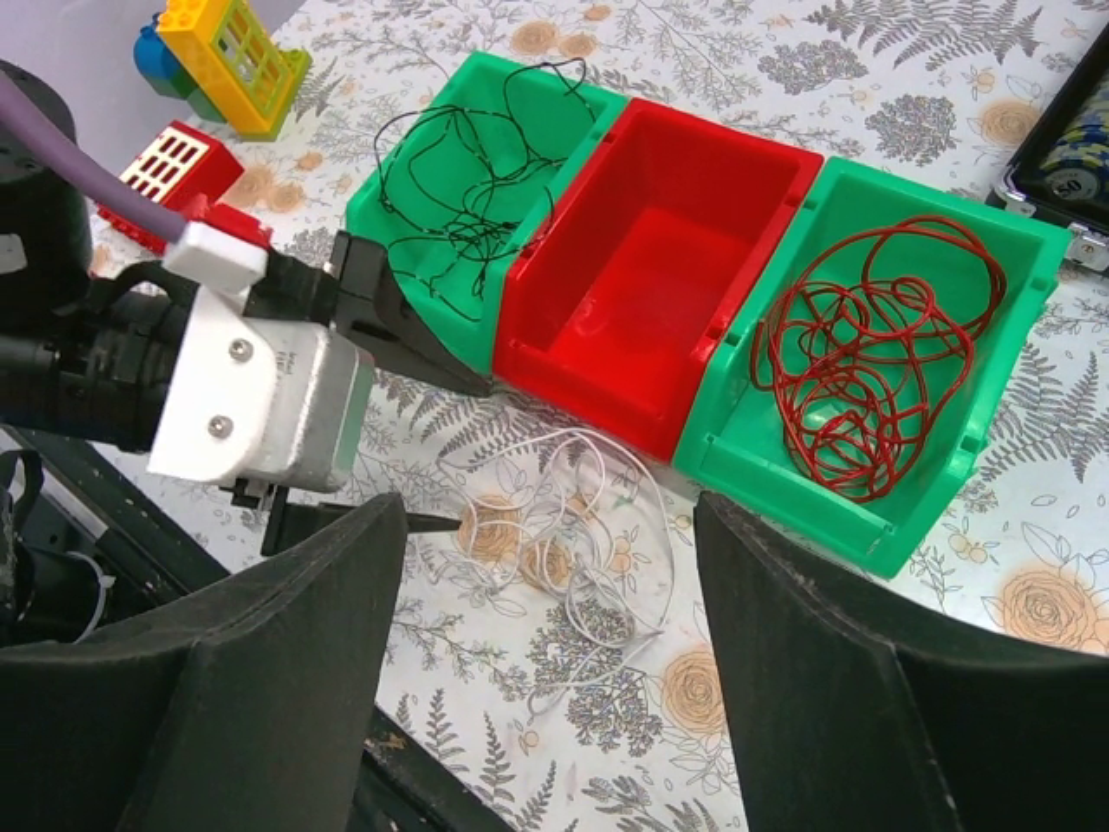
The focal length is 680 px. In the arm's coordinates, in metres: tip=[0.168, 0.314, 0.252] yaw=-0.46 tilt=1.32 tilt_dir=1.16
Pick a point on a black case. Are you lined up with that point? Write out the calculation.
Black case: at (1018, 191)
Going straight down, the gripper lands at: (646, 646)
Gap right in the picture ≈ 0.228 m
Gap up in the picture ≈ 0.237 m
Picture right, in the arm's axes = (cos(yaw), sin(yaw)) = (cos(-0.46), sin(-0.46)) = (0.896, -0.444)
Picture up, in the arm's axes = (-sin(yaw), cos(yaw)) = (0.444, 0.896)
Move = gap right × picture right + gap up × picture up = 0.228 × (0.896, -0.444) + 0.237 × (0.444, 0.896) = (0.310, 0.111) m
Target = tip + move = (0.168, 0.314) + (0.310, 0.111) = (0.478, 0.425) m
Distance to move = √(0.310² + 0.111²) = 0.329 m
Lined up (within 0.02 m)? 0.329 ≥ 0.02, so no
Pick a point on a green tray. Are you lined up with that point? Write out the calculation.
Green tray: at (730, 449)
Going straight down, the gripper lands at: (646, 646)
Gap right in the picture ≈ 0.051 m
Gap up in the picture ≈ 0.088 m
Picture right, in the arm's axes = (cos(yaw), sin(yaw)) = (cos(-0.46), sin(-0.46)) = (0.896, -0.444)
Picture up, in the arm's axes = (-sin(yaw), cos(yaw)) = (0.444, 0.896)
Move = gap right × picture right + gap up × picture up = 0.051 × (0.896, -0.444) + 0.088 × (0.444, 0.896) = (0.085, 0.056) m
Target = tip + move = (0.168, 0.314) + (0.085, 0.056) = (0.253, 0.370) m
Distance to move = √(0.085² + 0.056²) = 0.102 m
Lined up (within 0.02 m)? 0.102 ≥ 0.02, so no
